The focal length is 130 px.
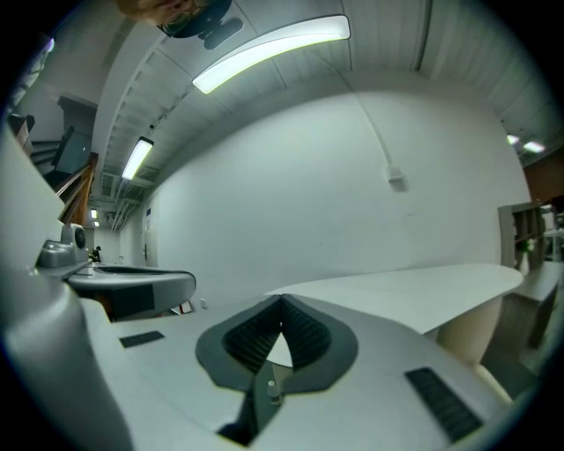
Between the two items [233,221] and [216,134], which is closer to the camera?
[233,221]

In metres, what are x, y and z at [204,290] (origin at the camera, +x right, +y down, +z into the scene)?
(-0.808, 0.654, 1.167)

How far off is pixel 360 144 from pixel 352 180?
0.927 ft

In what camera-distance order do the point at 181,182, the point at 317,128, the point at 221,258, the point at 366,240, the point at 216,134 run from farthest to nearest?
the point at 181,182
the point at 216,134
the point at 221,258
the point at 317,128
the point at 366,240

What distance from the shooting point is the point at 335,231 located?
2.528 feet

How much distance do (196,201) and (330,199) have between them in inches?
53.91

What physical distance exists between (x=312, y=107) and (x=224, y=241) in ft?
4.521

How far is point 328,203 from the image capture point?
0.799 meters

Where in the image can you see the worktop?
[423, 292]

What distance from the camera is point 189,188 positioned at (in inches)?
55.40

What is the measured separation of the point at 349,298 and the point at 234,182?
115.6cm

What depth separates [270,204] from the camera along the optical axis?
95.1cm

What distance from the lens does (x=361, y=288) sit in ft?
1.688

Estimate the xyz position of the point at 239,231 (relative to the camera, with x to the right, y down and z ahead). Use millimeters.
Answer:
(-351, 39, 1036)

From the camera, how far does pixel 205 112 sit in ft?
3.839

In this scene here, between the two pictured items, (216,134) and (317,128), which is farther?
(216,134)

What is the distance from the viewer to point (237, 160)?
1121 millimetres

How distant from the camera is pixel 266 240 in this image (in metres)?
0.937
